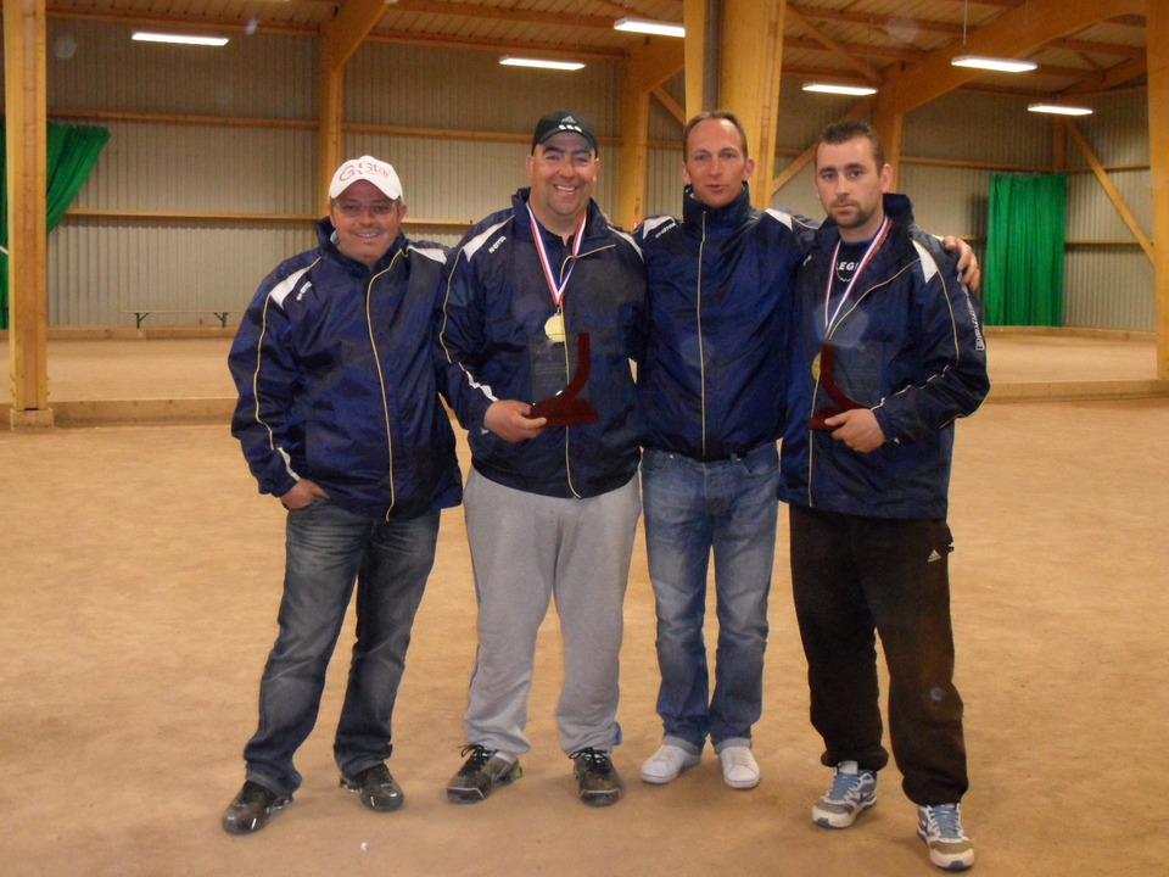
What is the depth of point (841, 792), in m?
3.405
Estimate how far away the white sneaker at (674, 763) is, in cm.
371.9
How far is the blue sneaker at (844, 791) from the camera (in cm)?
346.0
